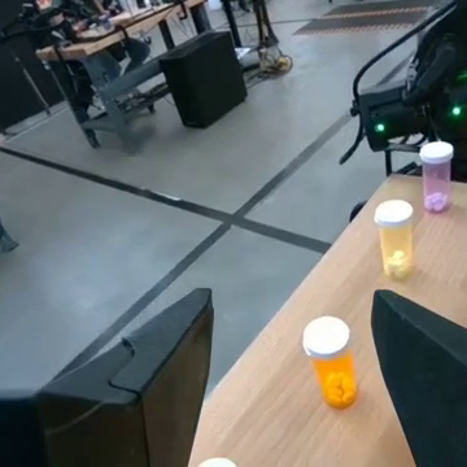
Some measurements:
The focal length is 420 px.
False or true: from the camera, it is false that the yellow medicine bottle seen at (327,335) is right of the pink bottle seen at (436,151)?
True.

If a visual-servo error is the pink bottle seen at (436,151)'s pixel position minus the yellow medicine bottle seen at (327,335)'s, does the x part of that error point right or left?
Right.

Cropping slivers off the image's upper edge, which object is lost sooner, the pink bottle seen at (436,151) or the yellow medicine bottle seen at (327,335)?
The pink bottle.

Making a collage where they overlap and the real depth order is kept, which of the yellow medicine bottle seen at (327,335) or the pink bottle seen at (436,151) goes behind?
The pink bottle.

